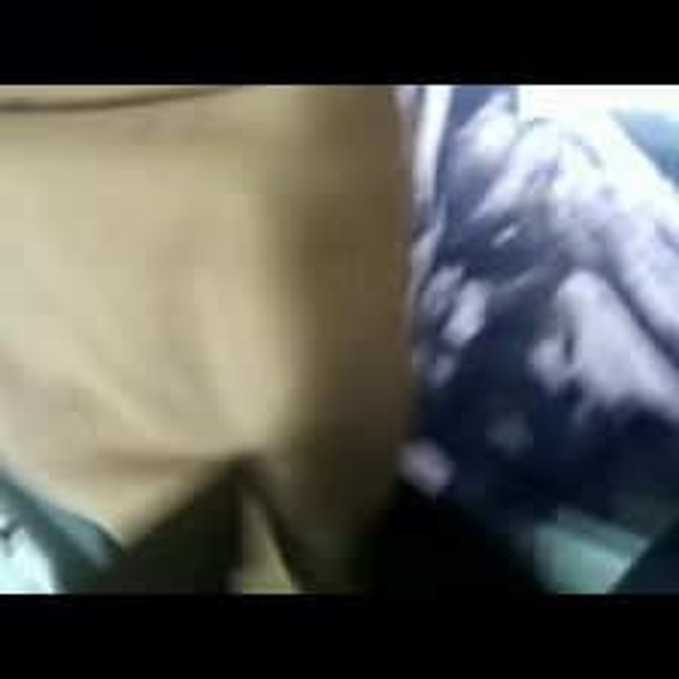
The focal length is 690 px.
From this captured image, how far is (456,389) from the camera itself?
148mm

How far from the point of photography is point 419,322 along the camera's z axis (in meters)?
0.14

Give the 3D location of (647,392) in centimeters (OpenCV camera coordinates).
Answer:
(5.8, 0.3, 11.5)

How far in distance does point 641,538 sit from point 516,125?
0.08 meters

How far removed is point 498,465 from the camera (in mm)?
151

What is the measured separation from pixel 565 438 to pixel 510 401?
0.01m

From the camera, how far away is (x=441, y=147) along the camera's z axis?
0.12 meters

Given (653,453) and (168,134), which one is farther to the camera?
(168,134)

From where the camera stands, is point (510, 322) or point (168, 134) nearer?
point (510, 322)

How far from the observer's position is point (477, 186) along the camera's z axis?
12.2 cm

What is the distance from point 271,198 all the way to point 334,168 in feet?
0.06

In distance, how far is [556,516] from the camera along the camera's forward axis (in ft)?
0.48

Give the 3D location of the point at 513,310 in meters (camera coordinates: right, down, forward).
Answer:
(0.040, -0.012, 0.128)

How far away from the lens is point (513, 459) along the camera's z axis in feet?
0.48

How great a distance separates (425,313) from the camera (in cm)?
14.2

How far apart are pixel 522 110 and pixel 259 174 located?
6.8 cm

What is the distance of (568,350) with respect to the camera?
4.84 inches

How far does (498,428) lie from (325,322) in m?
0.04

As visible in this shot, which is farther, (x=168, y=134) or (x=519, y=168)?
(x=168, y=134)

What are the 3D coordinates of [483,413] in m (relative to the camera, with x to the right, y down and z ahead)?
(0.040, 0.008, 0.146)

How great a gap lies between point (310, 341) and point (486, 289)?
0.04 metres
